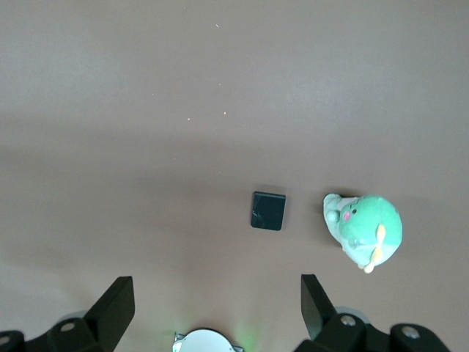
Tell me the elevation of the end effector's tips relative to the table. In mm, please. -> Around 484 millimeters
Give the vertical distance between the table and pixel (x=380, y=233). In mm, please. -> Around 179 millimeters
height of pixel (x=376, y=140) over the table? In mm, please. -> Around 0 millimeters
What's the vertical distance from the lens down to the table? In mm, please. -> Around 628 millimeters
